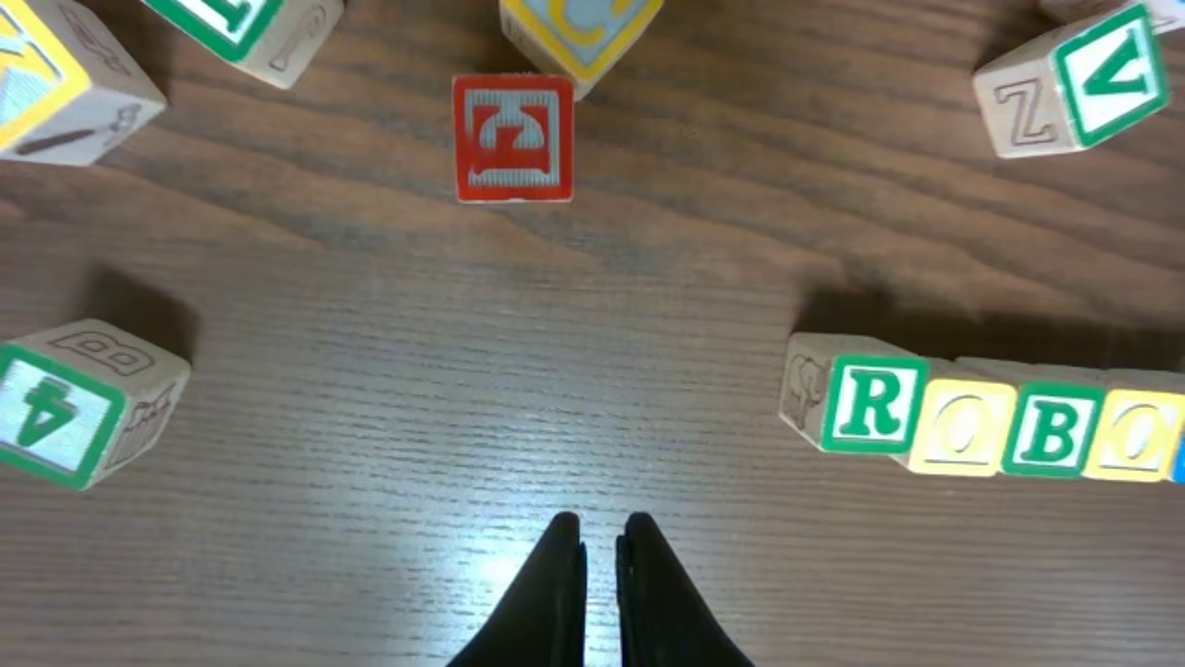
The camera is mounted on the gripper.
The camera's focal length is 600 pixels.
If this photo were flipped upside down, would the red-edged block at (x=515, y=108) appear above the wooden block at (x=93, y=386)?
[1] yes [2] no
2
If your gaze crosses the photo side to side and lands on the cube at (x=265, y=36) earlier than the red-edged block at (x=515, y=108), which edge is it heading toward, right or left?
[1] right [2] left
1
From the camera's view, which side of the red-edged block at (x=515, y=108) should I push, right or left, to slide it away from the cube at (x=265, y=36)?
[1] left [2] right
1
